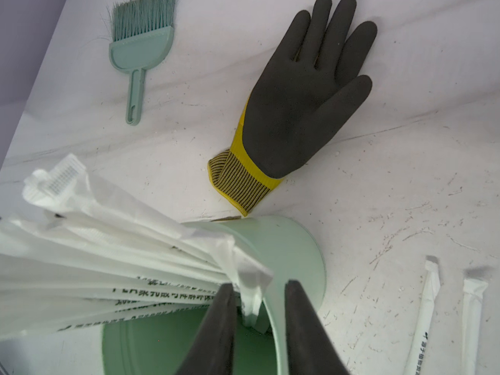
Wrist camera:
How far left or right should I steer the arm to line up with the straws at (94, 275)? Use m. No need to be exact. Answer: Close to 0.08 metres left.
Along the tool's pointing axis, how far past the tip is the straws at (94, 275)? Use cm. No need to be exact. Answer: The straws at (94, 275): 2 centimetres.
